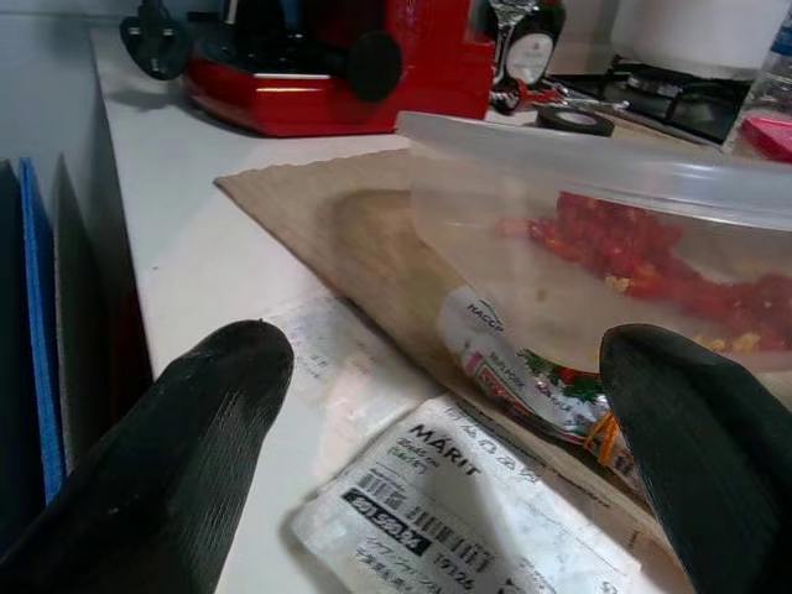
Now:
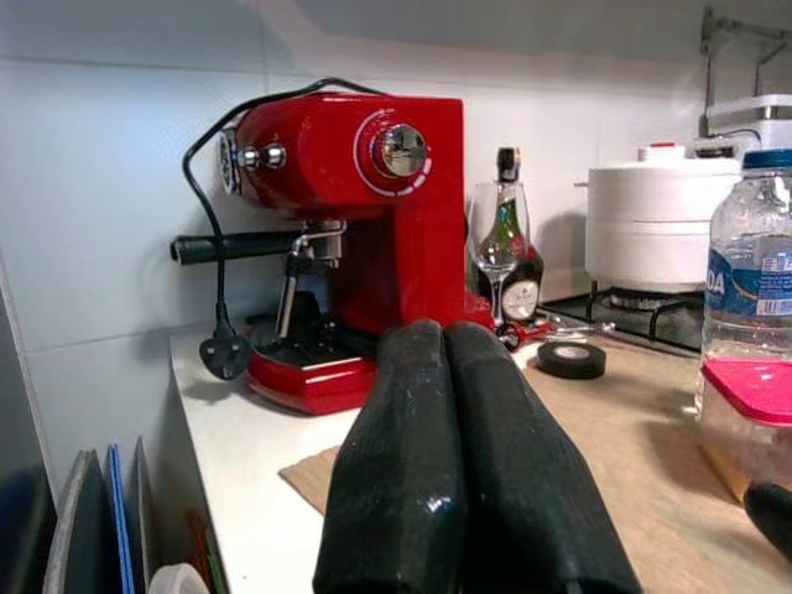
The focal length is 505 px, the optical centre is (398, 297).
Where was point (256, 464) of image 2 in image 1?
[188, 171]
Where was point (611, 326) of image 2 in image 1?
[624, 104]
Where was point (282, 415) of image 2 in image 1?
[230, 132]
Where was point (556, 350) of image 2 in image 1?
[559, 114]
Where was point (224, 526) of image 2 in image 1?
[138, 221]
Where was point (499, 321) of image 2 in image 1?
[499, 76]
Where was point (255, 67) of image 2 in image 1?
out of view
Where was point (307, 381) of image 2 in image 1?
[259, 90]
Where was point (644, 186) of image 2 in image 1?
out of view
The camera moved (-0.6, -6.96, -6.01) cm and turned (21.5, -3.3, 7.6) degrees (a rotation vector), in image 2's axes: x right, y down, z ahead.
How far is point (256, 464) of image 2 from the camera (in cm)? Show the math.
In image 1: (188, 171)
Lens distortion: small
With the camera's turn undone = (188, 171) rotated by (-21.5, 3.3, -7.6) degrees = (222, 390)
Parallax in y = 390 - 464 = -74 px
Pixels from centre = 390 - 297 = 93 px
Depth = (focal length · move down - pixels from centre · move ahead) / parallax = (505 · (-6.96) - 93 · (-6.01)) / (-74) = (-3514.8 - (-558.93)) / (-74) = -2955.87 / (-74) = 39.9 cm
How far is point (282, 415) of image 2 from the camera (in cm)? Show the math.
In image 1: (230, 132)
Lens distortion: small
With the camera's turn undone = (230, 132) rotated by (-21.5, 3.3, -7.6) degrees = (261, 348)
Parallax in y = 348 - 415 = -67 px
Pixels from centre = 348 - 297 = 51 px
Depth = (focal length · move down - pixels from centre · move ahead) / parallax = (505 · (-6.96) - 51 · (-6.01)) / (-67) = (-3514.8 - (-306.51)) / (-67) = -3208.29 / (-67) = 47.9 cm
